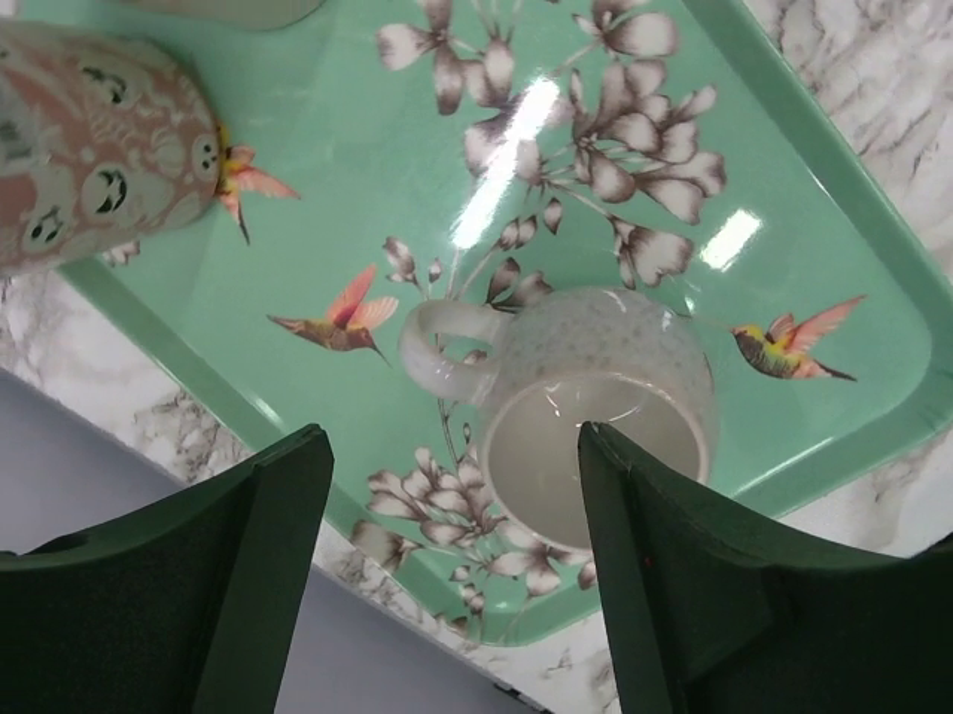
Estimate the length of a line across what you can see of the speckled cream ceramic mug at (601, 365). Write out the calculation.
True size: about 8.8 cm
Endpoints: (480, 450), (674, 315)
Apparent size = sqrt((674 - 480)^2 + (450 - 315)^2) = 236 px
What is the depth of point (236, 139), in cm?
26.9
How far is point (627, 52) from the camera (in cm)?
22.4
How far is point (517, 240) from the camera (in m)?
0.26
